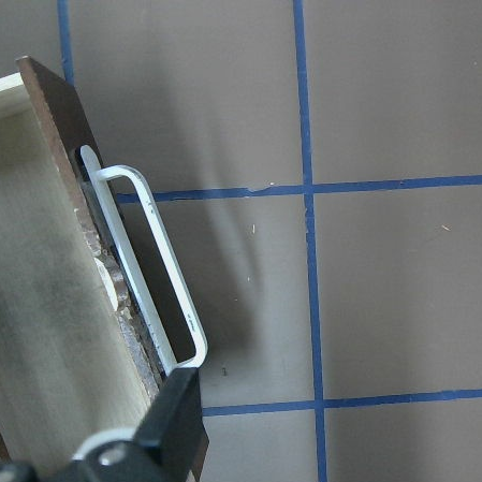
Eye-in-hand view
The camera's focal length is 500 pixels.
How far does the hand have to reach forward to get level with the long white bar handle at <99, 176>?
0.214 m

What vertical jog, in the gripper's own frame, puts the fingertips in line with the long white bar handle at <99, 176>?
0.052 m up

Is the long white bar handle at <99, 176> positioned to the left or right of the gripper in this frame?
left

